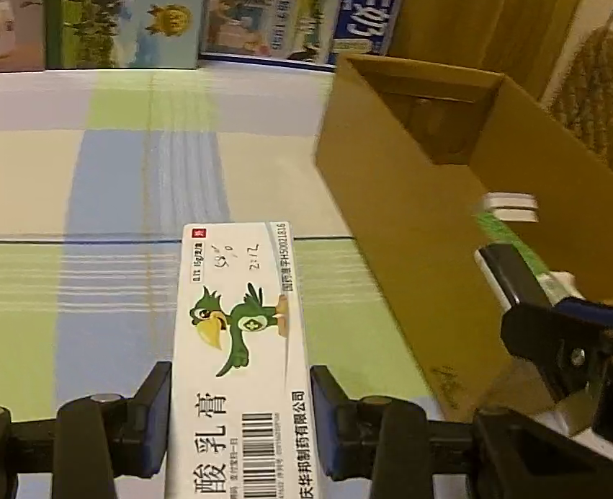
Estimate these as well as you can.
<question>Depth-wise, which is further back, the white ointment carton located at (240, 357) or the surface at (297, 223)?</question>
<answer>the surface at (297, 223)</answer>
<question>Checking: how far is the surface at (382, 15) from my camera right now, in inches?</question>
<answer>approximately 28.6 in</answer>
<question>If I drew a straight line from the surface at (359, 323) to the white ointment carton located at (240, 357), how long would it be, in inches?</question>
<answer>approximately 11.2 in</answer>
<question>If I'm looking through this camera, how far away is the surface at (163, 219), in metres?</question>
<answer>approximately 0.460 m</answer>
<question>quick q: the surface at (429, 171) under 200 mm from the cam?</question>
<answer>no</answer>
